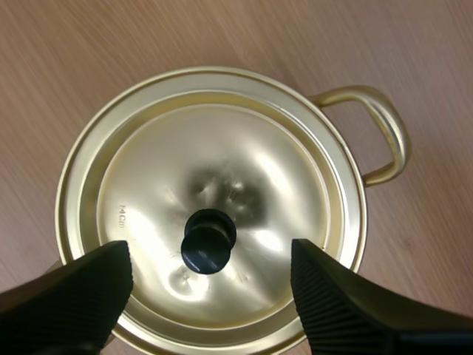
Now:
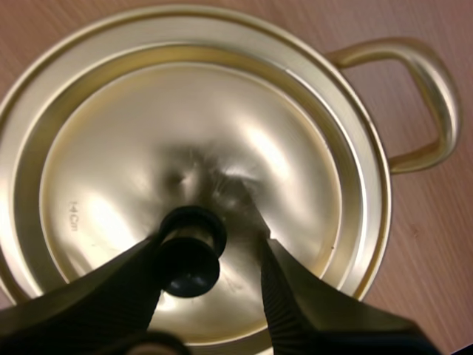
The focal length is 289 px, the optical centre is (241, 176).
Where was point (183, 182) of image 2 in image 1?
[204, 191]
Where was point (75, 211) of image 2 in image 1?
[123, 212]
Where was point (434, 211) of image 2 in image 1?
[424, 226]
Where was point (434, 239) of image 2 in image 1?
[426, 252]
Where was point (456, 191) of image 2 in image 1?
[442, 209]
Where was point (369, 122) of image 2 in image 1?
[345, 146]
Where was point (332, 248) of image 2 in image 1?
[324, 247]
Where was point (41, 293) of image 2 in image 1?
hidden
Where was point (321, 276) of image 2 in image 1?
hidden
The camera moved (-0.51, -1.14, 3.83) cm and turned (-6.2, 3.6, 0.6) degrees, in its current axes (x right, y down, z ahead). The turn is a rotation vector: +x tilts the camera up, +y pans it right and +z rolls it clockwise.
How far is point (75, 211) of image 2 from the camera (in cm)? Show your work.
Match in image 1: (123, 212)
Lens distortion: small
Without the rotation = (123, 212) rotated by (6.2, -3.6, -0.6) degrees = (102, 182)
Disparity in y = 182 - 211 = -29 px
Pixels from centre = 182 - 176 = 6 px
Depth = (focal length * move down - pixels from centre * move ahead) / disparity = (289 * (-1.14) - 6 * 3.83) / (-29) = (-329.46 - 22.98) / (-29) = -352.44 / (-29) = 12.2 cm
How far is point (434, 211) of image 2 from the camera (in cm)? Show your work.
Match in image 1: (424, 226)
Lens distortion: small
Without the rotation = (424, 226) rotated by (6.2, -3.6, -0.6) degrees = (398, 191)
Disparity in x = 398 - 434 = -36 px
Pixels from centre = 398 - 241 = 157 px
Depth = (focal length * move right - pixels from centre * move ahead) / disparity = (289 * (-0.51) - 157 * 3.83) / (-36) = (-147.39 - 601.31) / (-36) = -748.7 / (-36) = 20.8 cm
